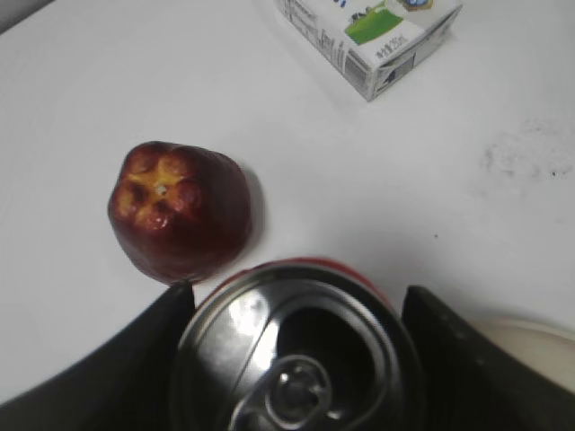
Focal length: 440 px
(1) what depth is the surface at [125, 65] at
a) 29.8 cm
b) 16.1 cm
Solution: a
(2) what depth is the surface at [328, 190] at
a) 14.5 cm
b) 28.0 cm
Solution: b
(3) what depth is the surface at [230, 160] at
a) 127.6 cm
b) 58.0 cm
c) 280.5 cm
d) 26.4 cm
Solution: d
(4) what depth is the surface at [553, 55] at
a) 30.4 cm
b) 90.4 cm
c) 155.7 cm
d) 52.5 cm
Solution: a
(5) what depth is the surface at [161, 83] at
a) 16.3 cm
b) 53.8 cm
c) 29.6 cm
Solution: c
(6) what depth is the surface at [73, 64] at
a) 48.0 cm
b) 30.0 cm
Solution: b
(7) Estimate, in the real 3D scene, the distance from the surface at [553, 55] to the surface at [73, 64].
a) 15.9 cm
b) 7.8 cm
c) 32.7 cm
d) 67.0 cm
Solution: c
